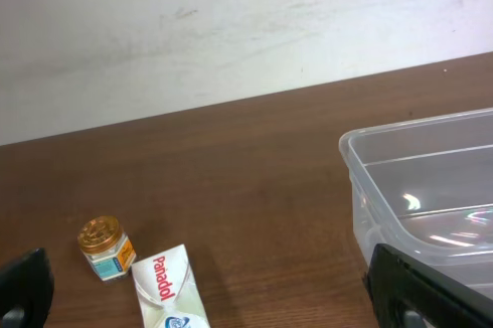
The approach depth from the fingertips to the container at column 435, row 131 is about 17.1 cm.
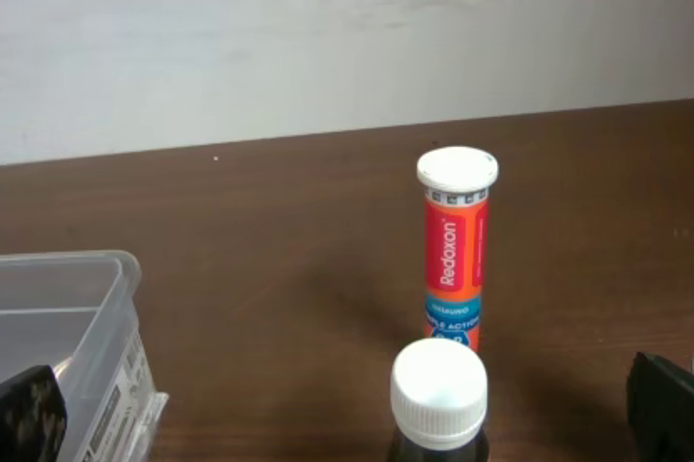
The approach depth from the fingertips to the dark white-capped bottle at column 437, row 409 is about 4.6 cm.
